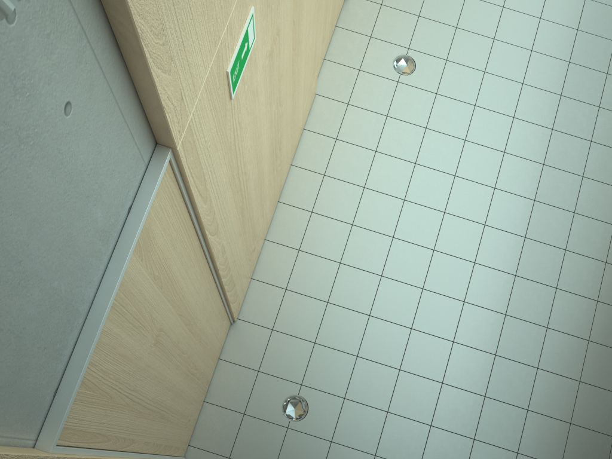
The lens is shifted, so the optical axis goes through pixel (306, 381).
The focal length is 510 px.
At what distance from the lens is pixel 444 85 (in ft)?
13.4

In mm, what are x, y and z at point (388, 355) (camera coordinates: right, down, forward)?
(602, -186, 3695)

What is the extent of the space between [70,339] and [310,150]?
303cm

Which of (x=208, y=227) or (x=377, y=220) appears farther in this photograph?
(x=377, y=220)

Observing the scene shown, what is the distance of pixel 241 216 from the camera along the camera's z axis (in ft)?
9.30

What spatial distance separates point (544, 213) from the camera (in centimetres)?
393

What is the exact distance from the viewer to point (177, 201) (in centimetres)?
190

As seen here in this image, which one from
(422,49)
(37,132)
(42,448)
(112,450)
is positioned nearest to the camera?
(37,132)

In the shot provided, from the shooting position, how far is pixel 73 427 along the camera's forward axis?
1626 mm

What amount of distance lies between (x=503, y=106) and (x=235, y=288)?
8.88ft

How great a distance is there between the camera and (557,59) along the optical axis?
164 inches

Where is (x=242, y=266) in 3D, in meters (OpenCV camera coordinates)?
(-0.41, -0.75, 3.31)

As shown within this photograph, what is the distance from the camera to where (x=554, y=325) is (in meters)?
3.78

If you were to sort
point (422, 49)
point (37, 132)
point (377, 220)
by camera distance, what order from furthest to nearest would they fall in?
point (422, 49) → point (377, 220) → point (37, 132)

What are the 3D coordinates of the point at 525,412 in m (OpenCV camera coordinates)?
(1.59, 0.22, 3.67)

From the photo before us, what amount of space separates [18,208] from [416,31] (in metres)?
4.22

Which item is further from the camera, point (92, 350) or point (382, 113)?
point (382, 113)

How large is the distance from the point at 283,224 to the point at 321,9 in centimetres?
135

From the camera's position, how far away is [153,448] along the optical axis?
267cm

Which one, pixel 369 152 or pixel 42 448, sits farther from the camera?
pixel 369 152

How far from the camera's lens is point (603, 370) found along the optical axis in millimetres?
3741

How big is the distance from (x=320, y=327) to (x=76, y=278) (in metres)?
2.39

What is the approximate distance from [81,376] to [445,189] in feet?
10.9
